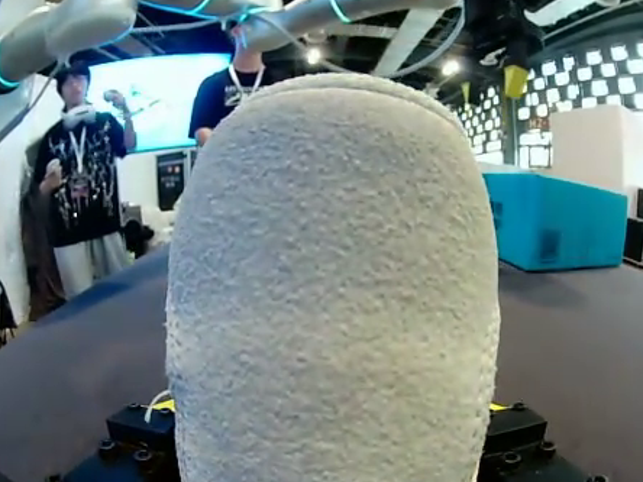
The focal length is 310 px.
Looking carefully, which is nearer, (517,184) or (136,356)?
(136,356)

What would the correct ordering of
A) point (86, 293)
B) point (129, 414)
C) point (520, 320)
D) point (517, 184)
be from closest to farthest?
1. point (129, 414)
2. point (520, 320)
3. point (86, 293)
4. point (517, 184)

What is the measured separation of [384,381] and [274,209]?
3.3 centimetres

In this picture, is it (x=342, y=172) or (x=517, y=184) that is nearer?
(x=342, y=172)

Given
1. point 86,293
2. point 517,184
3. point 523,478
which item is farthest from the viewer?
point 517,184

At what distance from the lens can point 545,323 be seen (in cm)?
21.4

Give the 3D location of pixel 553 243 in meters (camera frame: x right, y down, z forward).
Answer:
(0.340, -0.007, 0.354)

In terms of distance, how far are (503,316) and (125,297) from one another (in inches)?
16.40

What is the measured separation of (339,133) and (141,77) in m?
2.125

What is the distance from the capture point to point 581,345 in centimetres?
17.0

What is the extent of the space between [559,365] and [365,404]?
0.204 metres

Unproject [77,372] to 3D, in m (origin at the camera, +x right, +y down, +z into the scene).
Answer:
(-0.183, 0.089, 0.156)

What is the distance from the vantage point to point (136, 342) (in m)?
0.209

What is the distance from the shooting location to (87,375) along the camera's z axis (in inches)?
6.10

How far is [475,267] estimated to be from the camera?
0.170 feet

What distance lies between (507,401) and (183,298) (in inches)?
6.74

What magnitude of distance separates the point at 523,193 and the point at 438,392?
43.7cm

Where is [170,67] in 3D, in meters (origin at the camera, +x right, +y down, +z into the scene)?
(-0.957, -1.143, 1.550)

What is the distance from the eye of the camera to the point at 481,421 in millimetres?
44

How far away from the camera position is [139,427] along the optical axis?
61mm

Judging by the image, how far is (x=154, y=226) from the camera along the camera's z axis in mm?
3894

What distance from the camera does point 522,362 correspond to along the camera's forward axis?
0.165m

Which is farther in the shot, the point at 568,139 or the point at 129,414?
the point at 568,139
